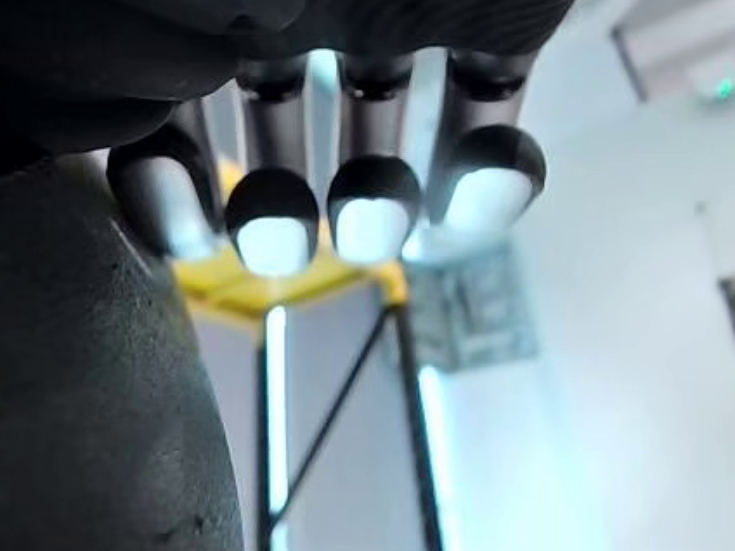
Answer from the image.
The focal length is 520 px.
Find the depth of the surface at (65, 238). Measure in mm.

58mm

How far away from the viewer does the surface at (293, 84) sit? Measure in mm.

107mm

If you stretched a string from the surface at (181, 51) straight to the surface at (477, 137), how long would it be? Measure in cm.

6.4cm

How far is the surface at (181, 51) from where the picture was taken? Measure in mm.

59mm

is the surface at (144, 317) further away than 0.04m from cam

Yes

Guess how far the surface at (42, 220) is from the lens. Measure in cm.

5.7cm

